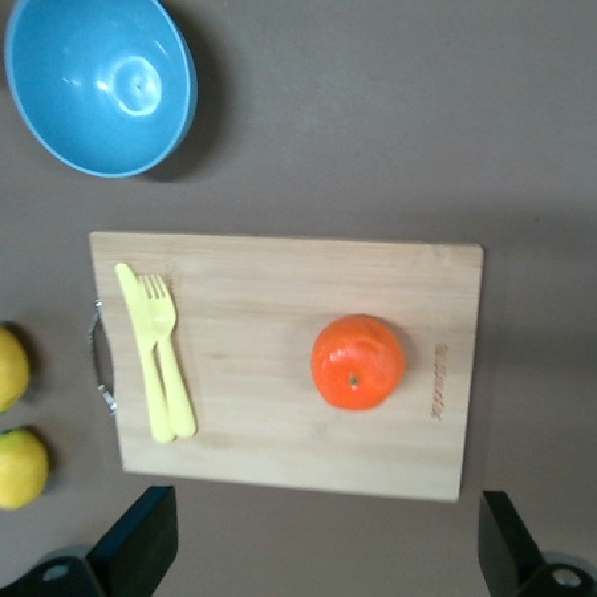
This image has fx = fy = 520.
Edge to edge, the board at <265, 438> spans 32.6 centimeters.
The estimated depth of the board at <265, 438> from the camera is 48.2 centimeters.
